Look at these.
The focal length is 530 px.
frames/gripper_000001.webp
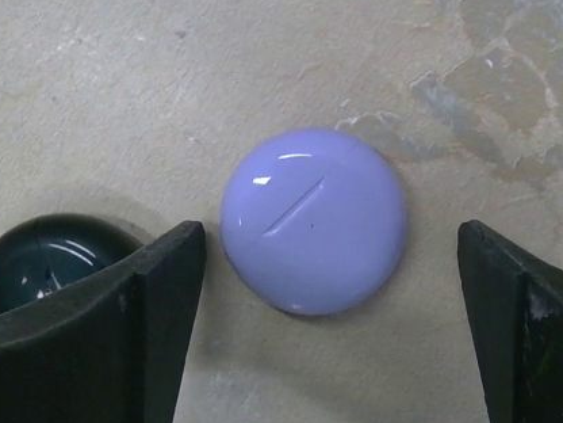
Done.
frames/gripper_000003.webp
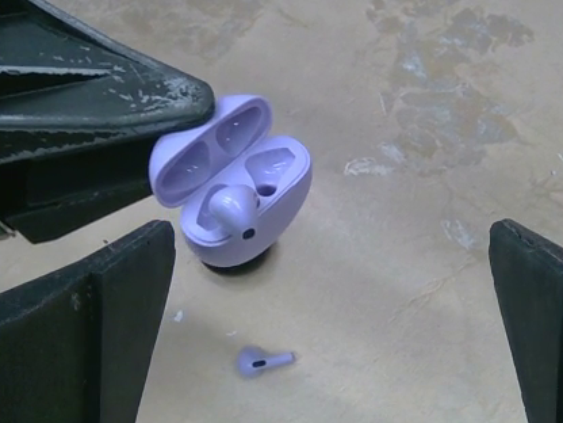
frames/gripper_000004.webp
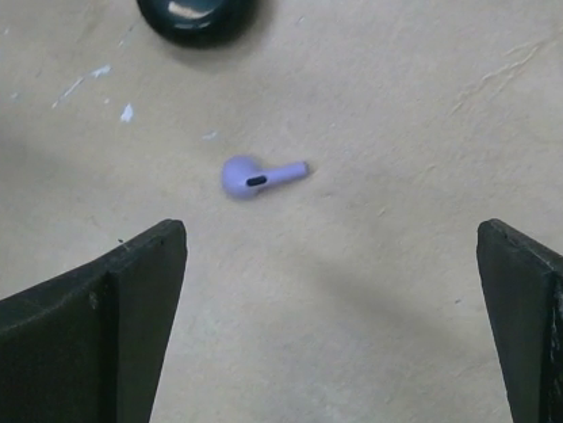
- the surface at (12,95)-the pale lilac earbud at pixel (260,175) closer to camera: The pale lilac earbud at pixel (260,175)
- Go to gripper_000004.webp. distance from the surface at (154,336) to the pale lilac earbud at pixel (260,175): 0.09 m
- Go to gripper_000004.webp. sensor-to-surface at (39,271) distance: 0.24 m
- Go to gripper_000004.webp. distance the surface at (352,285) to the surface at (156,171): 0.09 m
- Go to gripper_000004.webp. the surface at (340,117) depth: 0.20 m
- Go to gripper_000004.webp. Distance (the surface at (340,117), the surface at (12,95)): 0.14 m
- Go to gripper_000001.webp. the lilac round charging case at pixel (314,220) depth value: 0.14 m
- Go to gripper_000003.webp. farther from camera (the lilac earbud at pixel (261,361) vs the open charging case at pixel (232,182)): The lilac earbud
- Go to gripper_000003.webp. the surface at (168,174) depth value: 0.16 m
